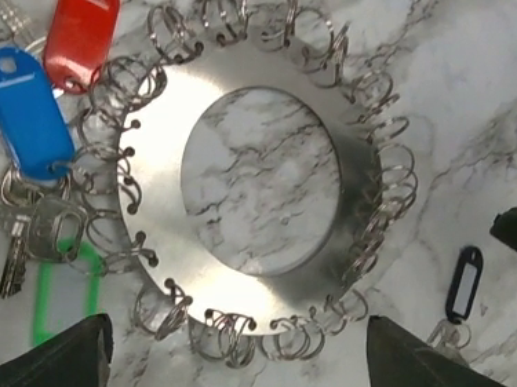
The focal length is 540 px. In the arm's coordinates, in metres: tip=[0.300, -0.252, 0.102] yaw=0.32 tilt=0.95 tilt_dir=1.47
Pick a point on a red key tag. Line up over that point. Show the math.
Red key tag: pixel (86, 13)
Where the gripper would land: (140, 297)
Gap right in the image ≈ -0.023 m
Gap up in the image ≈ 0.111 m
Image right, in the arm's axes = (cos(yaw), sin(yaw)) = (cos(0.32), sin(0.32)) = (0.949, 0.315)
Image up, in the arm's axes = (-sin(yaw), cos(yaw)) = (-0.315, 0.949)
Move = gap right · image right + gap up · image up = -0.023 · (0.949, 0.315) + 0.111 · (-0.315, 0.949) = (-0.057, 0.098) m
Target = tip + move = (0.300, -0.252) + (-0.057, 0.098) = (0.243, -0.154) m
Length of the move = √((-0.057)² + 0.098²) = 0.113 m
Lined up before moving (within 0.02 m)? 0.113 ≥ 0.02, so no
